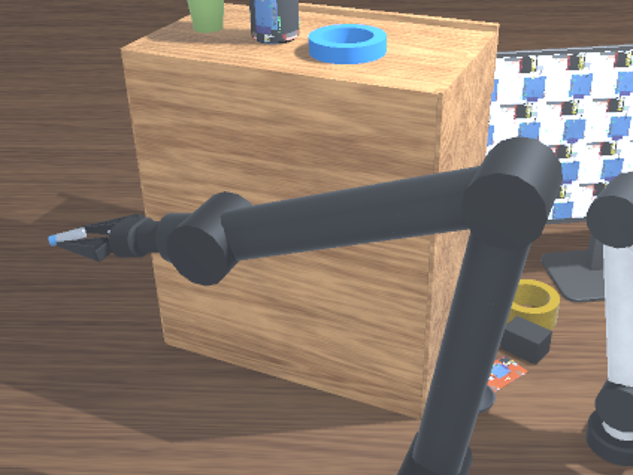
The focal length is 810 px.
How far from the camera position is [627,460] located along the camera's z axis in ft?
3.932

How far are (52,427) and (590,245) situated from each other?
1.066 metres

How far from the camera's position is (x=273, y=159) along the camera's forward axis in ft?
3.857

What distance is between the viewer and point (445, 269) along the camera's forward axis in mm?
1227

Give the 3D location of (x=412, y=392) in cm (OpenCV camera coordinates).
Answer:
(15.2, 24.4, 128.2)

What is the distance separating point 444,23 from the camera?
1.345 m

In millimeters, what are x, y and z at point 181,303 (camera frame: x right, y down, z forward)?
(-236, 115, 1415)

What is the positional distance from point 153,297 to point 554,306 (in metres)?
0.771

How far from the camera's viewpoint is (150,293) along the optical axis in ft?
5.328

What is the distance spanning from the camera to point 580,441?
1255 mm

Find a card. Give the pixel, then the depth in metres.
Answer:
(505, 372), 1.393 metres

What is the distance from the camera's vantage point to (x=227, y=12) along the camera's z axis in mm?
1355

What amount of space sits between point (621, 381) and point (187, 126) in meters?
0.737

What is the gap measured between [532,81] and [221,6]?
550 millimetres

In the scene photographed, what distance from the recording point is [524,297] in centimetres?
155.2
